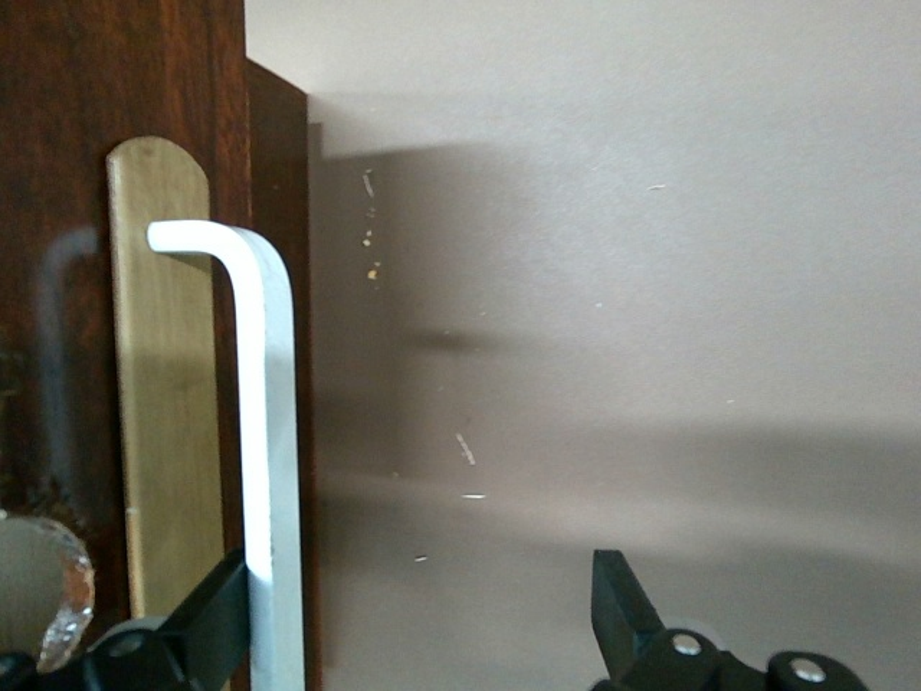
(1) Relative to my fingertips, how far to the side is the handle at (266, 432)? Roughly is fine.
Solution: left: 37 millimeters
(2) Is moving up or moving down in the wrist cam view what aims the gripper at the handle at (266, 432)?
Solution: up
